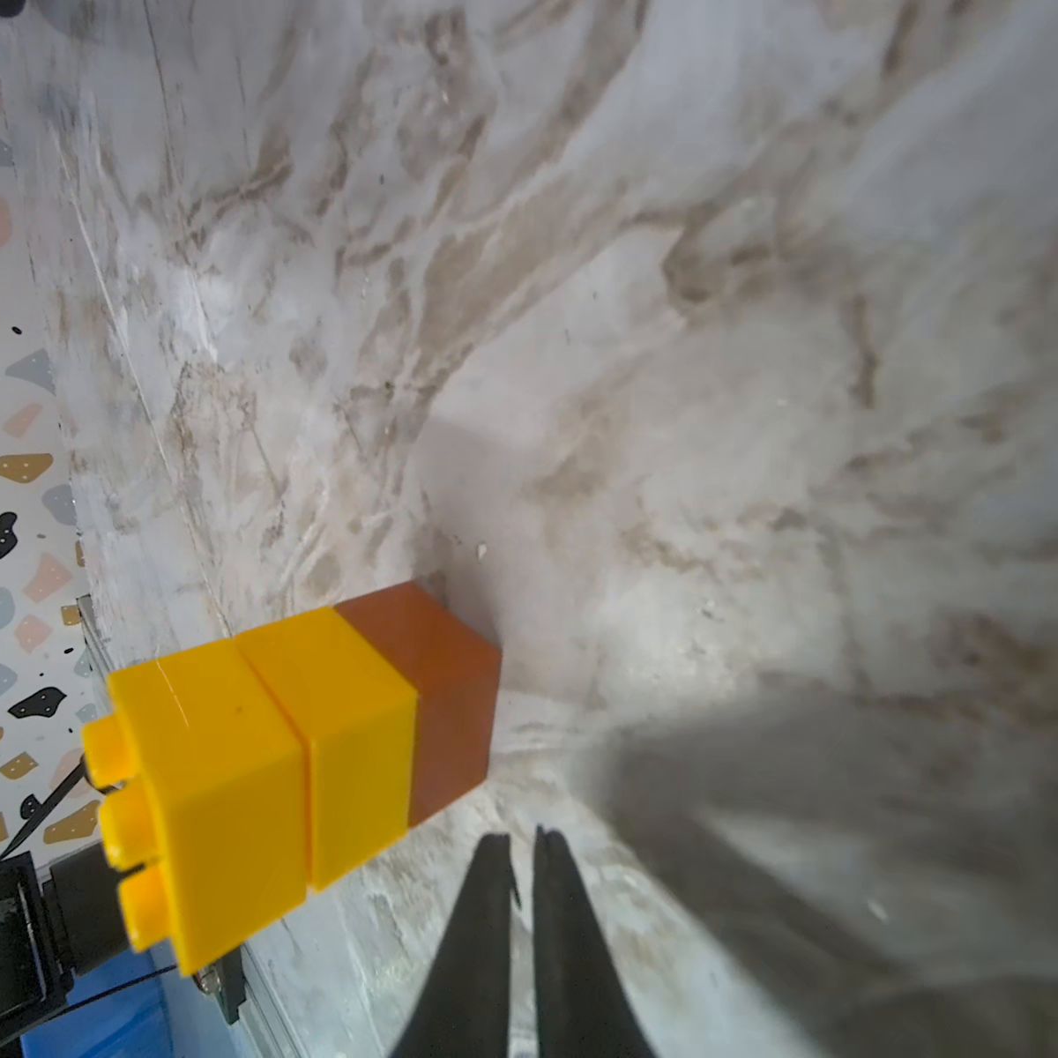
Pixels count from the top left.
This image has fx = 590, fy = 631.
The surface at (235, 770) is 48 mm above the table.
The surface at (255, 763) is 46 mm above the table.
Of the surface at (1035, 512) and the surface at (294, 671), the surface at (294, 671) is higher.
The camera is 70 mm above the table.
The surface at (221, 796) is 51 mm above the table.
